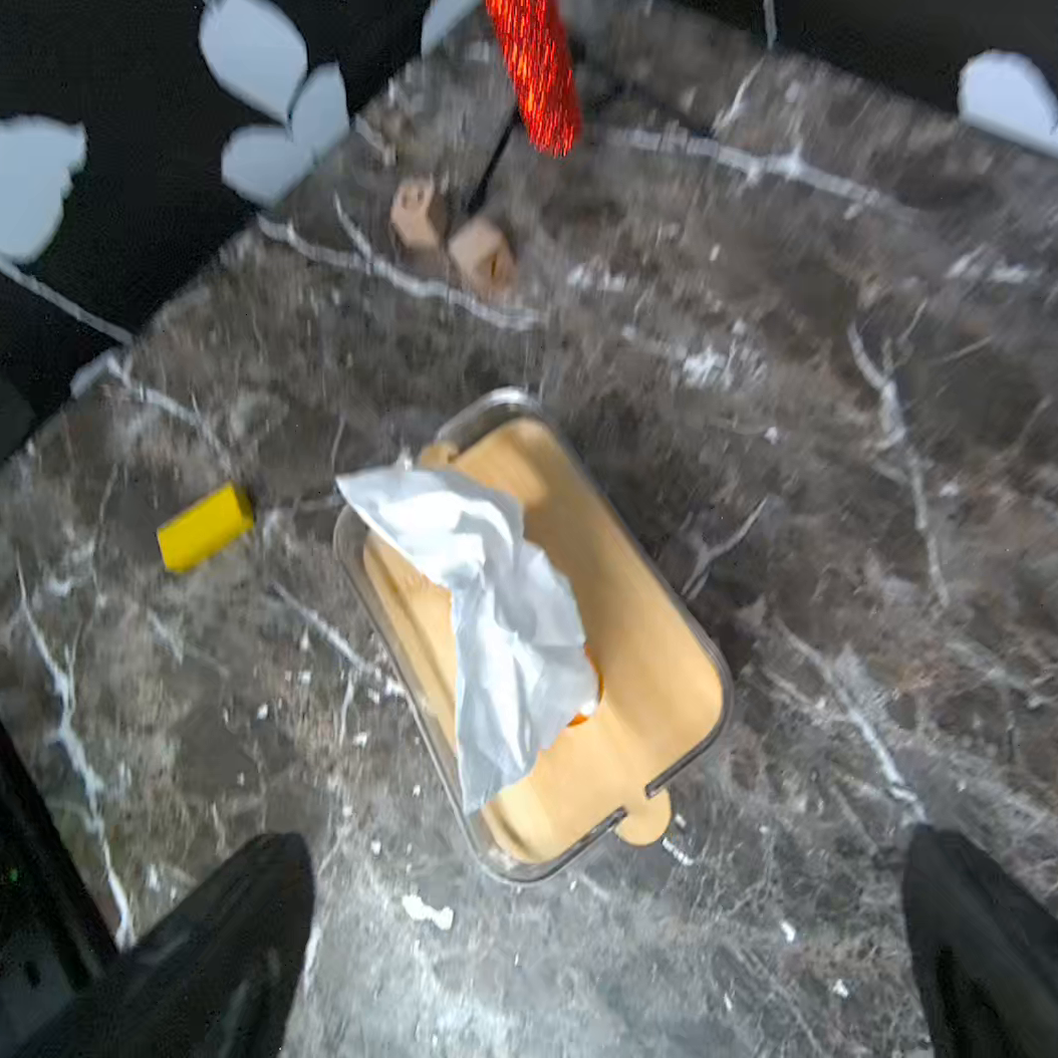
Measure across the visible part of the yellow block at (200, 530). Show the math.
Actual size ≈ 6.5 cm
Edges: (162, 557), (247, 499)
Size in the image = √((247 - 162)² + (557 - 499)²) = 103 px
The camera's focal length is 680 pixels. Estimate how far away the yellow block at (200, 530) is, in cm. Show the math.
Depth = focal length · actual size / size in the image = 680 · 6.5 / 103 = 42.9 cm
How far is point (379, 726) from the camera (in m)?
0.392
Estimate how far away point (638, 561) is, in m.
0.303
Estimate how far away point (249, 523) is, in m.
0.456
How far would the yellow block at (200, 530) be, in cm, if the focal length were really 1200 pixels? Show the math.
Depth = focal length · actual size / size in the image = 1200 · 6.5 / 103 = 75.7 cm
